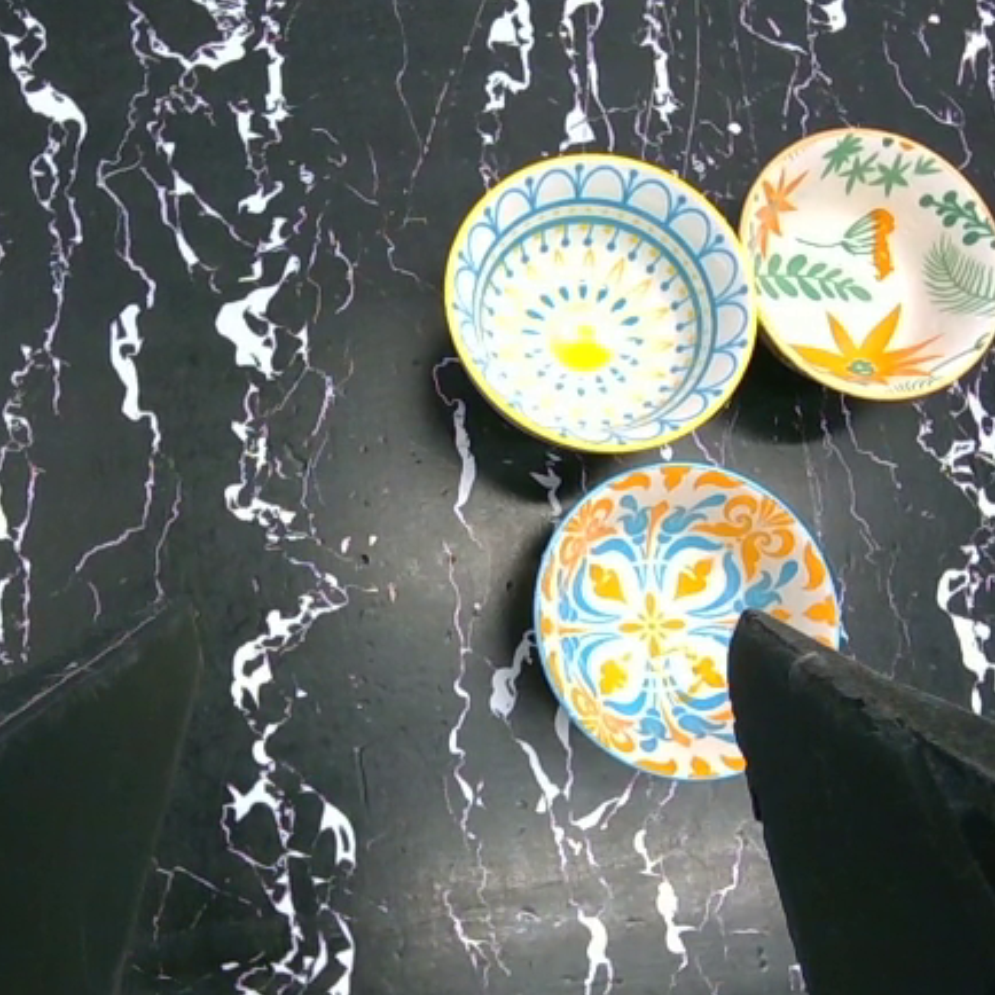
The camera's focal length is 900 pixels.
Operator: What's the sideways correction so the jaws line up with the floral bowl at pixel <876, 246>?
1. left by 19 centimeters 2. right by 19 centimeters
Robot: 2
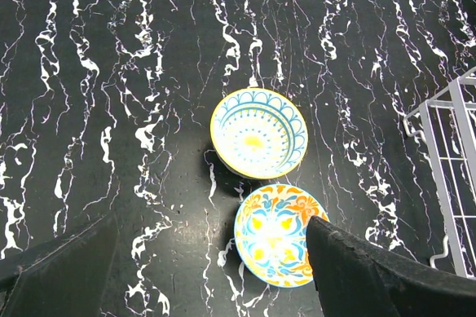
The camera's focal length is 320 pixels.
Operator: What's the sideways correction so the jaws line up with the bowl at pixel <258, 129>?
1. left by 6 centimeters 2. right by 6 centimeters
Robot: 2
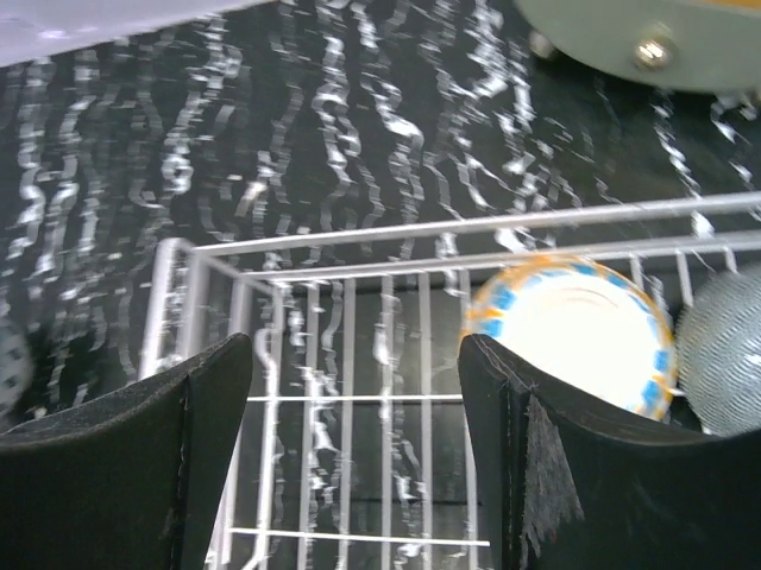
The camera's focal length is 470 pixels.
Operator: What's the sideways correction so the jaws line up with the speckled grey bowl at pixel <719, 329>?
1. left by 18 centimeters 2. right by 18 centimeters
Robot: 2
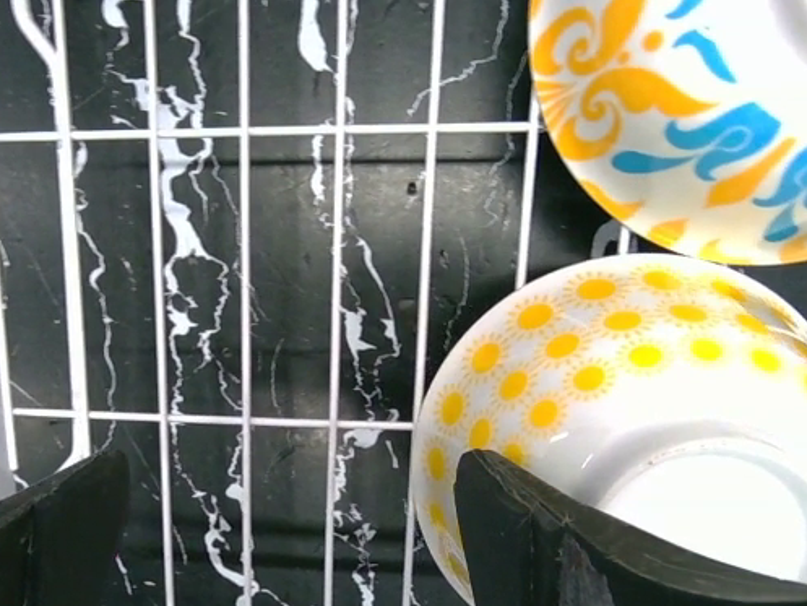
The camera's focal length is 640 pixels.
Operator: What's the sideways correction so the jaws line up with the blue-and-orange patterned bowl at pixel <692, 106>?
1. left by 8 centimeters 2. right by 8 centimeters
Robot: 2
